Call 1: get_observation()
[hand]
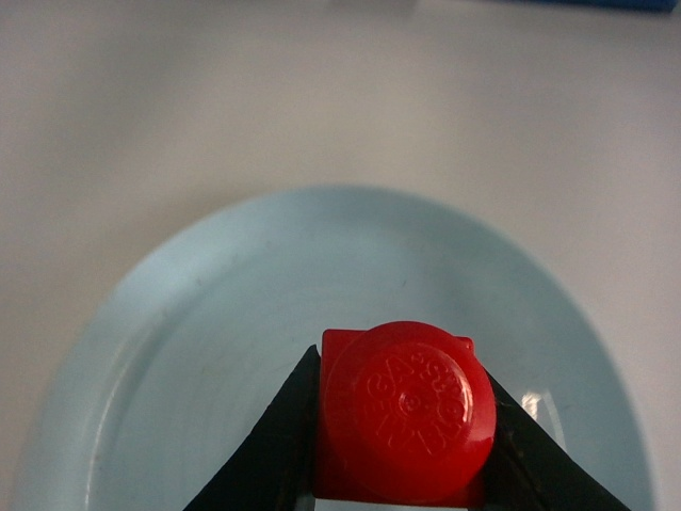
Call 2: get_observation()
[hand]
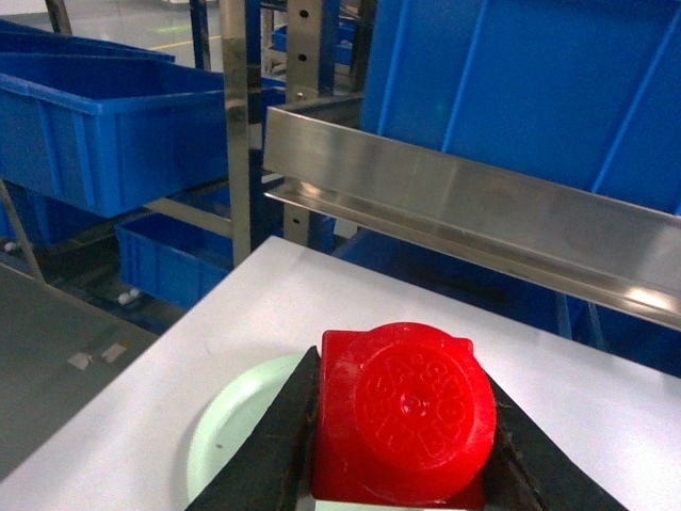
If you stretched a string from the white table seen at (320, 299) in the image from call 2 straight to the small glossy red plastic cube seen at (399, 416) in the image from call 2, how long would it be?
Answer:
42.9 cm
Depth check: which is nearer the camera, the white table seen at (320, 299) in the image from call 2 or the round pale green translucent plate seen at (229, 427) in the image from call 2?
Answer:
the round pale green translucent plate
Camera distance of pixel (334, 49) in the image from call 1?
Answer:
27.1 cm
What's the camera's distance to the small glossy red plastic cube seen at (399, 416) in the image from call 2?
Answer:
6.5 cm
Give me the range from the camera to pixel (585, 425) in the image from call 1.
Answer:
13.8 cm
